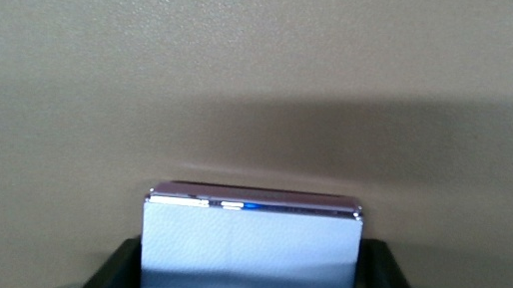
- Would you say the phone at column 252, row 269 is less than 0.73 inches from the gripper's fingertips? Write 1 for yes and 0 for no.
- 0
